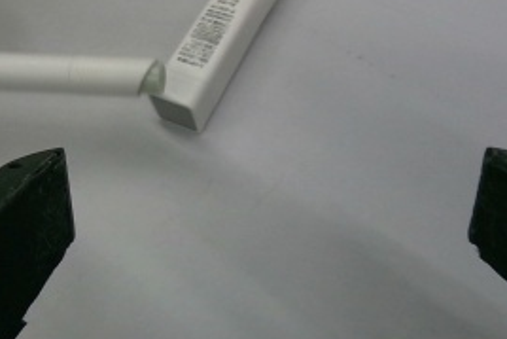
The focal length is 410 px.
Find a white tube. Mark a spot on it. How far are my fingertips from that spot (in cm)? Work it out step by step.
Where the fingertips would meet: at (264, 156), depth ≈ 11.2 cm
White tube: at (127, 76), depth ≈ 12.9 cm
Forward = object depth - fingertip depth = 12.9 - 11.2 = 1.7 cm
Right of the fingertips ≈ -4.2 cm
Down from the fingertips ≈ -2.4 cm
Distance = sqrt(forward^2 + right^2 + down^2) = sqrt(1.7^2 + (-4.2)^2 + (-2.4)^2) = 5.1 cm
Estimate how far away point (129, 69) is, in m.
0.130
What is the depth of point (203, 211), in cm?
14.2
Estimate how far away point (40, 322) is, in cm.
12.8
